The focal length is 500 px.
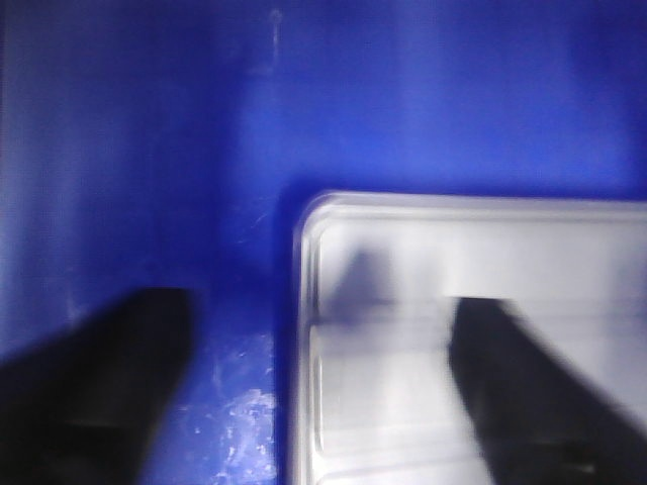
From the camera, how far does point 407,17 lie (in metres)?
0.23

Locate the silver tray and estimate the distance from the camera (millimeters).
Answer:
(404, 268), 193 millimeters

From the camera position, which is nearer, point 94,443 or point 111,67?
point 94,443

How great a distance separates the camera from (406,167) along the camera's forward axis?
0.22 meters

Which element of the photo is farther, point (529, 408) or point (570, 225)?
point (570, 225)

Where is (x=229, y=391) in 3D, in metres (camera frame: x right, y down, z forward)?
(-0.031, 0.064, 0.188)

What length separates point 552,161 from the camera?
232 millimetres

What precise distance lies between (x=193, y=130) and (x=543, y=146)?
15.9 centimetres

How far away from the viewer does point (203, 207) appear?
0.20 m

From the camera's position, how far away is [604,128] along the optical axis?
0.791 feet

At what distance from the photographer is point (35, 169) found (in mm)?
196

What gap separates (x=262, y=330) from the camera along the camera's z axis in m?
0.19

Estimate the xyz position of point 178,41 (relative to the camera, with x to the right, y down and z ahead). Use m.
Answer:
(-0.056, -0.076, 0.212)

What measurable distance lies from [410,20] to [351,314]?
0.14 meters

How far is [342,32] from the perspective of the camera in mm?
223

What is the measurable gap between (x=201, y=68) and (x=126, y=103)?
0.03m

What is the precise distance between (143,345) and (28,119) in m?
0.15

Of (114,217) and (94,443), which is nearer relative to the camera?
(94,443)
